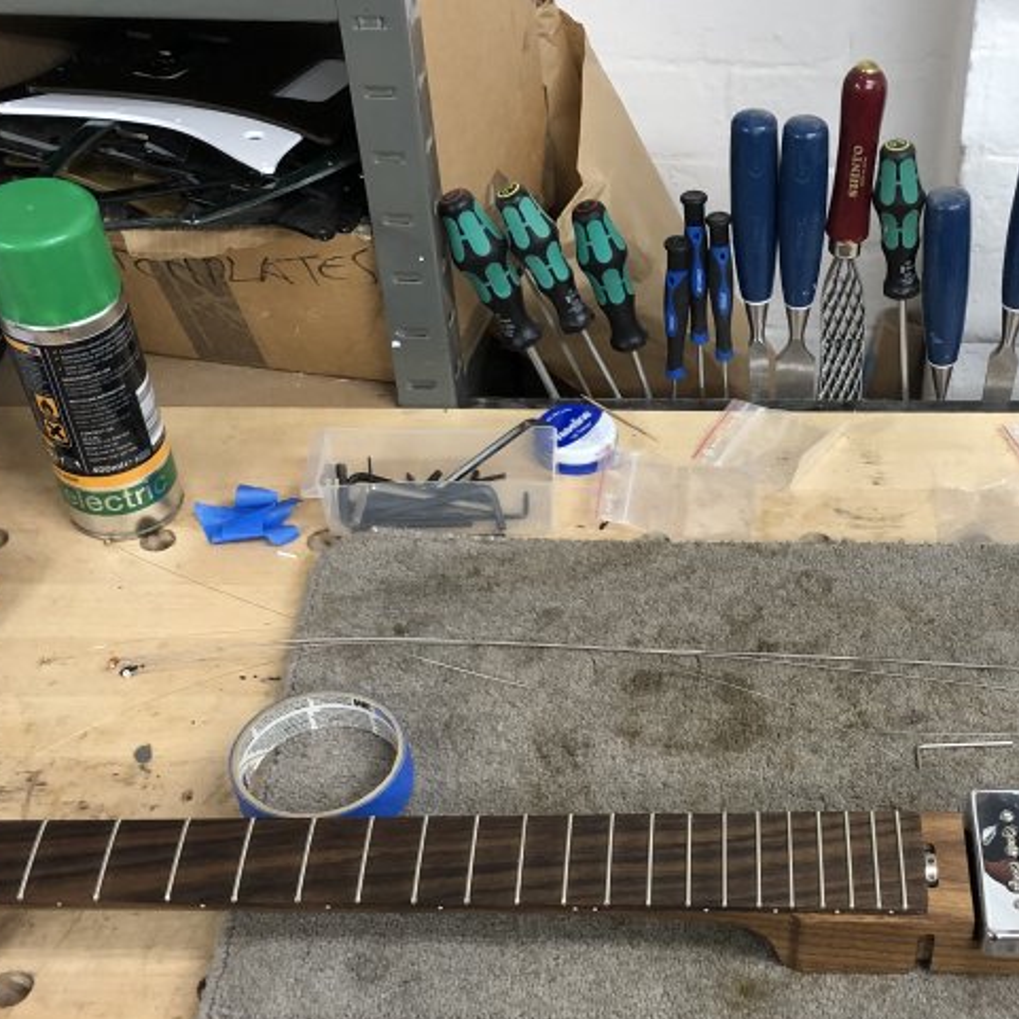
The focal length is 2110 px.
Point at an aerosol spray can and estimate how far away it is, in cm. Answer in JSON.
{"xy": [75, 352], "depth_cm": 96.8}
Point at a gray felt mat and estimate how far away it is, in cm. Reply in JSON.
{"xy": [865, 761], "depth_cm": 94.9}
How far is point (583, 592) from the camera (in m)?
1.025
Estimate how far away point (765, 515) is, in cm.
107.8
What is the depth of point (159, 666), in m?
0.993
